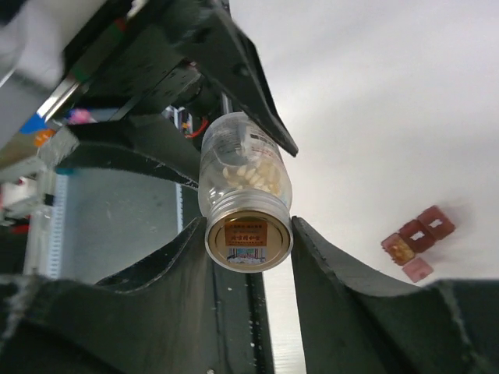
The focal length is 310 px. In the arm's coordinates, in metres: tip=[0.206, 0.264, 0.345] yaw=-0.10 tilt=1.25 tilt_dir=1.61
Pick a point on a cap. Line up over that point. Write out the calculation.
Cap: pixel (248, 243)
Going straight down, the gripper lands at: (250, 223)
Offset right in the image ≈ 0.004 m
Offset up in the image ≈ -0.012 m
Image right, in the arm's axes = (cos(yaw), sin(yaw)) = (cos(-0.10), sin(-0.10)) = (0.995, -0.100)
Image up, in the arm's axes = (-sin(yaw), cos(yaw)) = (0.100, 0.995)
Move = offset right × image right + offset up × image up = 0.004 × (0.995, -0.100) + (-0.012) × (0.100, 0.995) = (0.003, -0.012) m
New position = tip + move = (0.206, 0.264) + (0.003, -0.012) = (0.209, 0.252) m
Distance to move = √(0.003² + (-0.012)²) = 0.012 m
Lined up before the move (within 0.02 m)? 0.012 < 0.02, so yes
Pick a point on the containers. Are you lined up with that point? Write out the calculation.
Containers: pixel (417, 238)
Going straight down, the gripper lands at: (250, 223)
Offset right in the image ≈ 0.097 m
Offset up in the image ≈ 0.034 m (as if seen from straight overhead; perspective puts the point's pixel below the landing spot)
Image right, in the arm's axes = (cos(yaw), sin(yaw)) = (cos(-0.10), sin(-0.10)) = (0.995, -0.100)
Image up, in the arm's axes = (-sin(yaw), cos(yaw)) = (0.100, 0.995)
Move = offset right × image right + offset up × image up = 0.097 × (0.995, -0.100) + 0.034 × (0.100, 0.995) = (0.100, 0.024) m
New position = tip + move = (0.206, 0.264) + (0.100, 0.024) = (0.306, 0.288) m
Distance to move = √(0.100² + 0.024²) = 0.103 m
Lined up (within 0.02 m)? 0.103 ≥ 0.02, so no
